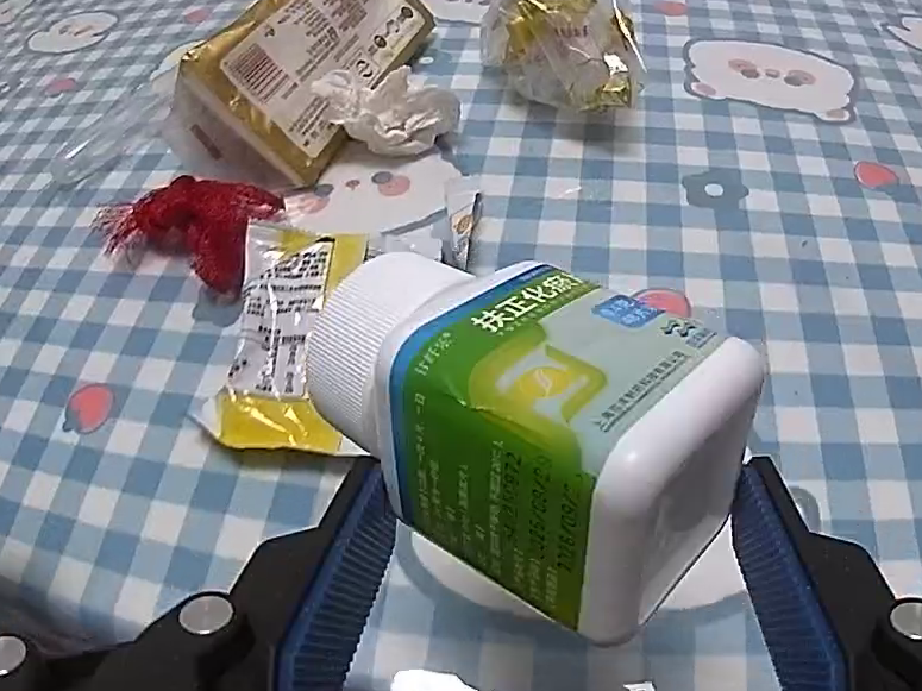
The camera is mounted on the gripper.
[request] Going left to right through the image, is the gold package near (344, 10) the first of the gold package and the white pill bottle near (562, 428) you would count?
[reply] yes
[request] Swiping on a touchscreen showing this image from the gold package straight over to the white pill bottle near (562, 428), would the swipe go left or right?
[reply] right
[request] Scanning upward from the bottom edge of the image, which of the gold package or the white pill bottle near (562, 428) do you hit first?
[reply] the white pill bottle
[request] Would nudging the camera rightward bring the yellow snack wrapper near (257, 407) closer to the middle of the view?
[reply] no
[request] With equal real widths, which would appear wider in the image: the yellow snack wrapper or the white pill bottle near (562, 428)?
[reply] the white pill bottle
[request] If you read the photo like a line of English text, does the yellow snack wrapper come before or after the middle?
[reply] before
